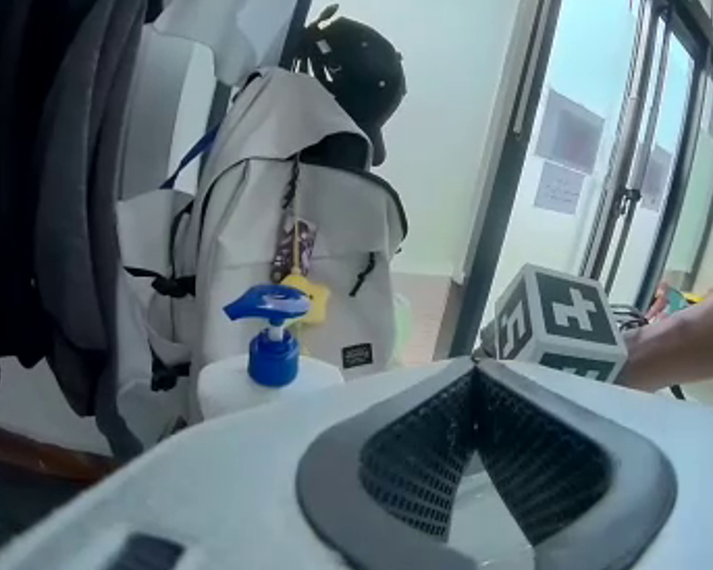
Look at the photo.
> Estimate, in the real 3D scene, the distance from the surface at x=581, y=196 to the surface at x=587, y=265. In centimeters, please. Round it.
41cm
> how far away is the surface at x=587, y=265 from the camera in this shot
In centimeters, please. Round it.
139cm
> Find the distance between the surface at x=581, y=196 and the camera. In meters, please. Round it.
1.21m
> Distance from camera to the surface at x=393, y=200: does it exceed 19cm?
yes
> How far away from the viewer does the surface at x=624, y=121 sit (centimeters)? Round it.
104cm
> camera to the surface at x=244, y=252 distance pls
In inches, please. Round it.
15in
